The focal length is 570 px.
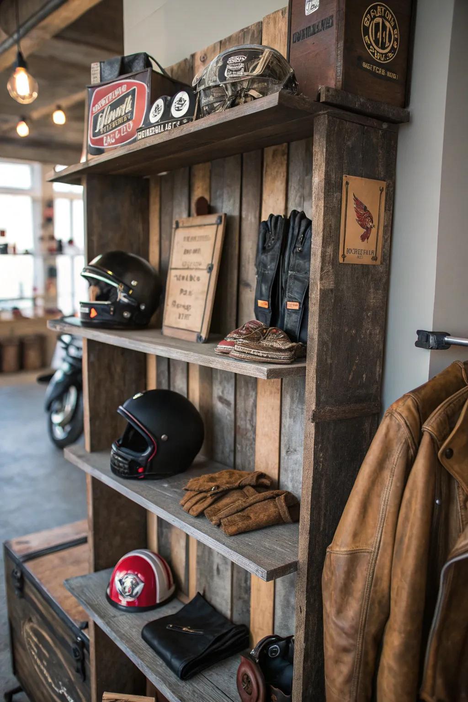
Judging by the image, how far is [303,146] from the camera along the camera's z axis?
64.8 inches

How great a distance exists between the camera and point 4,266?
10.4 metres

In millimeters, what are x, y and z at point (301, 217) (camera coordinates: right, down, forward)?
(187, -368, 1565)

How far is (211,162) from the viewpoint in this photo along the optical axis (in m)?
2.02

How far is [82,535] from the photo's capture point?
3.08m

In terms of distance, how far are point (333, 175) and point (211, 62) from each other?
0.46 meters

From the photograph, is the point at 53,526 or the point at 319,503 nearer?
the point at 319,503

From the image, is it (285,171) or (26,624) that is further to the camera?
(26,624)

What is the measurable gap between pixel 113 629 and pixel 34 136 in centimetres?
883

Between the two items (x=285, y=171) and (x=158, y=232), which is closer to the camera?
(x=285, y=171)

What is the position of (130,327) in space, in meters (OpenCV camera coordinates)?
(-0.40, -0.09, 2.20)

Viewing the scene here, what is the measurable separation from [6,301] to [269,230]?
9569 millimetres

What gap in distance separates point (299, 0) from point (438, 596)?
1.41 meters

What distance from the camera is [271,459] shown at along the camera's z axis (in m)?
1.86

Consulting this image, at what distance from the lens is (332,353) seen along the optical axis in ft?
4.51

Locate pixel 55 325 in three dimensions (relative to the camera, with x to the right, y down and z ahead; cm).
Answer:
(-71, -10, 228)

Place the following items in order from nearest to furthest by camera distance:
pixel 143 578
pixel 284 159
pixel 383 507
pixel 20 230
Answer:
pixel 383 507, pixel 284 159, pixel 143 578, pixel 20 230

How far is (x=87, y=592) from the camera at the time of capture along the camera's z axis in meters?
2.24

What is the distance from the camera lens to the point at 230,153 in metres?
1.88

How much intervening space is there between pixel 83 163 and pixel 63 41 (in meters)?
3.91

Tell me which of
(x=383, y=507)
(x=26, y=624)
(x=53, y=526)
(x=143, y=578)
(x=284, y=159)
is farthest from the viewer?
(x=53, y=526)

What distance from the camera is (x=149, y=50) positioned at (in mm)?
2332

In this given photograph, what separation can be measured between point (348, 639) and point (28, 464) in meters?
4.97
